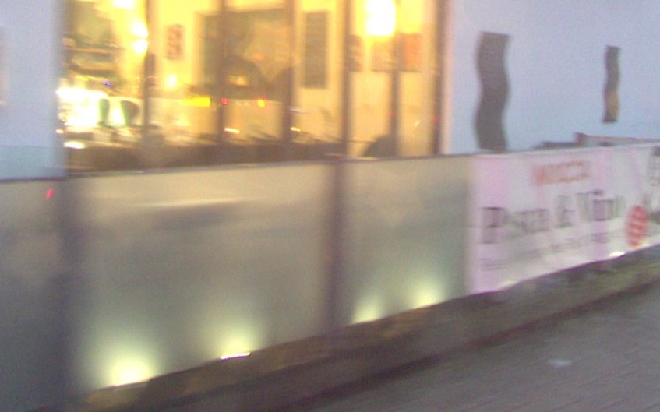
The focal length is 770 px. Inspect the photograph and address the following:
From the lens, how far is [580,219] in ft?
17.9

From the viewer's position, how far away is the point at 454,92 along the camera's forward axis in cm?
806

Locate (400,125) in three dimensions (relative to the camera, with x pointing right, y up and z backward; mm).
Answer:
(692, 769, -7586)

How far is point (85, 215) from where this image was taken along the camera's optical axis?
509 centimetres

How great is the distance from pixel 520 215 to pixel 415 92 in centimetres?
435

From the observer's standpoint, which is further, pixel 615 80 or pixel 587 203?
pixel 615 80

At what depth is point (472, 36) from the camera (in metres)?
8.17

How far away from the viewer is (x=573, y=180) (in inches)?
209

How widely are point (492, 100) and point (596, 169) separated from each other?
3.05 metres

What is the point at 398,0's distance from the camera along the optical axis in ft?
24.3

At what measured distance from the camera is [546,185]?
505cm

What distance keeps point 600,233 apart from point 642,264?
21.8ft

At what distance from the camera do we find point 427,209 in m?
4.60

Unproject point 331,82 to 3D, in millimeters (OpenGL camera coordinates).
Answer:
(25, 1546, -9926)

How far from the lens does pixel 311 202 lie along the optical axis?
3731 mm

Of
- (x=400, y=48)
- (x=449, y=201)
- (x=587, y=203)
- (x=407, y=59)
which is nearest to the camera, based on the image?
(x=449, y=201)

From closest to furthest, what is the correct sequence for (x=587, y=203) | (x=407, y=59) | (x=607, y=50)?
(x=587, y=203), (x=407, y=59), (x=607, y=50)

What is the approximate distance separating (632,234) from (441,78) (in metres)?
2.74

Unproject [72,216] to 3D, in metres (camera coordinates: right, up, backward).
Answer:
(-1.68, -0.06, -5.01)

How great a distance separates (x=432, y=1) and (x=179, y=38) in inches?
218

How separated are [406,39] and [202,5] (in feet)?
13.7

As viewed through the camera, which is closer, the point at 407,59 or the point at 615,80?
the point at 407,59
